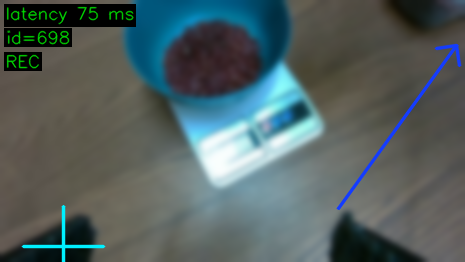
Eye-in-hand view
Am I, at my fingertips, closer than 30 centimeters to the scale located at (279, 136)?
yes
